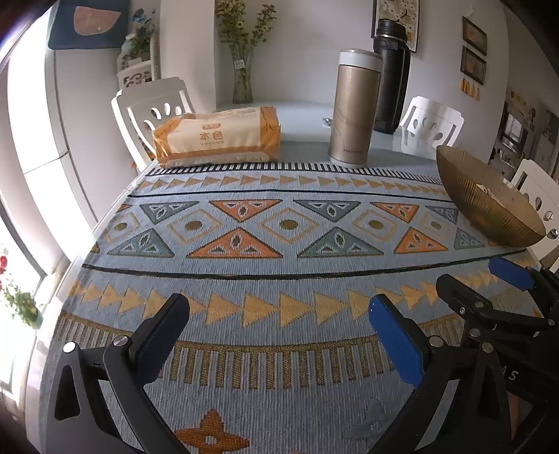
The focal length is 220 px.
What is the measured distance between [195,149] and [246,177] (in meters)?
0.091

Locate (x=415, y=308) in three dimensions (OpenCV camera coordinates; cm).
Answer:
(11.7, 6.4, 14.6)

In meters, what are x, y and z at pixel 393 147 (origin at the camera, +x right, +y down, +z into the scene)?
(0.295, -0.219, 0.457)

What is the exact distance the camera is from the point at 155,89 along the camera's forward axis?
492mm

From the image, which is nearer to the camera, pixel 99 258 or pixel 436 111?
pixel 99 258

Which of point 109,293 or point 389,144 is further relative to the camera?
point 389,144

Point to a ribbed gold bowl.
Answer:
(489, 213)

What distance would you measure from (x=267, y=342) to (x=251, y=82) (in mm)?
1024

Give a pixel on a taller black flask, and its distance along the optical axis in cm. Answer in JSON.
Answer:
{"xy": [391, 77], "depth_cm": 43.3}

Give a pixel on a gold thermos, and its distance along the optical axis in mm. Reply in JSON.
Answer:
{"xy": [353, 108], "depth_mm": 268}

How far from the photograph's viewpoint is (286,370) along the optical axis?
117 millimetres

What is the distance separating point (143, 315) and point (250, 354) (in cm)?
8.9

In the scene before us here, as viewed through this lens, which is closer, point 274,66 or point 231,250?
point 231,250

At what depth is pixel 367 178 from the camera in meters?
0.306

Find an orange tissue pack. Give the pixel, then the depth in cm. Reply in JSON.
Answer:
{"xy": [218, 138], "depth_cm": 27.6}

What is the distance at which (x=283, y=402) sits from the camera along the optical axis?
0.100m

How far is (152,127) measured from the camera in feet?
1.705

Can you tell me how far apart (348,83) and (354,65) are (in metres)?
0.032

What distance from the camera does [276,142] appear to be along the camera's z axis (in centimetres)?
29.1

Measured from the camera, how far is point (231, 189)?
267 mm

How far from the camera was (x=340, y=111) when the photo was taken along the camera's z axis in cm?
28.3
